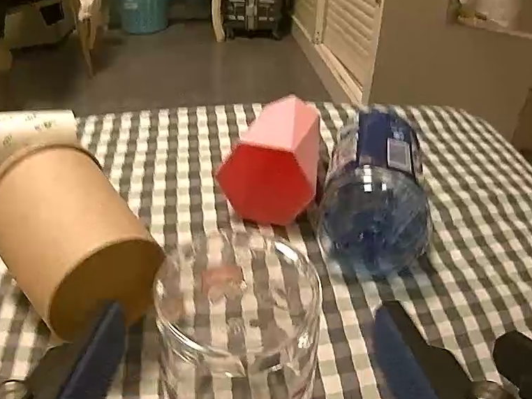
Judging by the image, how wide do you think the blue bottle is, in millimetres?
63 millimeters
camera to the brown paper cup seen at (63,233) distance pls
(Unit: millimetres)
191 millimeters
